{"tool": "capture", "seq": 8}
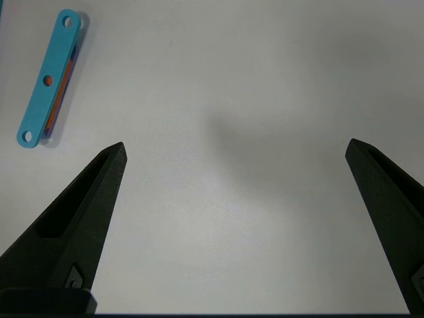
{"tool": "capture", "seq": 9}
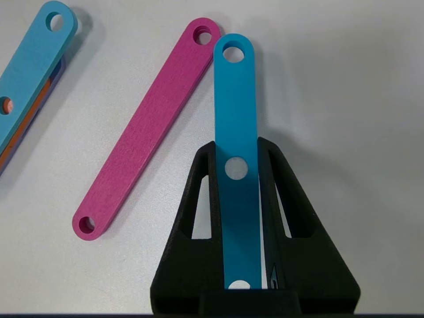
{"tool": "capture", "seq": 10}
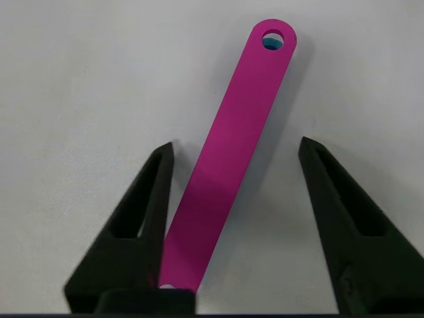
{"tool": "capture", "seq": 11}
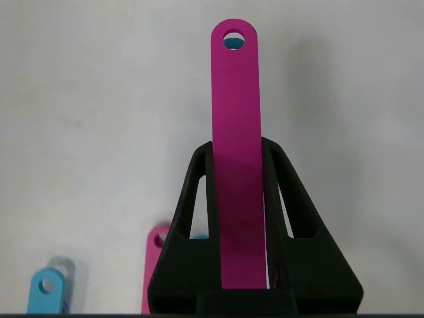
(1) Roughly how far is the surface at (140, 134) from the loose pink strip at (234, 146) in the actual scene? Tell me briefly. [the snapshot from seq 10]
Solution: Roughly 46 millimeters.
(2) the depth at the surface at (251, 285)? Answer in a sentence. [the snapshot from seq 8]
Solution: It's roughly 220 millimeters from the lens.
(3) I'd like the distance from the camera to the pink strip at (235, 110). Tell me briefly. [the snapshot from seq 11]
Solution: 121 millimeters or so.
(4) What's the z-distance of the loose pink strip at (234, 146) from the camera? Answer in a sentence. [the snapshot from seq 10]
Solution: It's about 119 millimeters away.
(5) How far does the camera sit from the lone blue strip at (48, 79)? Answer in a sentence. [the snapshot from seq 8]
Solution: It's roughly 242 millimeters from the lens.
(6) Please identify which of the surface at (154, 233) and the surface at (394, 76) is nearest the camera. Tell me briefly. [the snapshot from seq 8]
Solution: Closer: the surface at (394, 76)
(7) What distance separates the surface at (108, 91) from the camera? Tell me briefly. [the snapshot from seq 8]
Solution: 240 millimeters, roughly.
